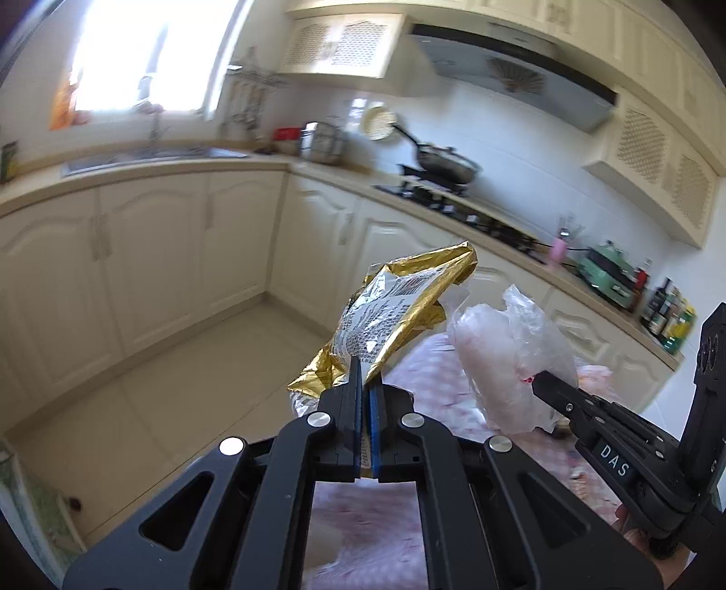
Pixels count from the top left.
Question: what depth is the gold foil snack bag at (x=399, y=313) at
Answer: 4.6 inches

Question: How far away from the viewer does point (x=491, y=206) sit?
Answer: 52.1 inches

Question: How far is it from the gold foil snack bag at (x=399, y=313) over to point (x=491, y=206)?
Answer: 57.4 inches

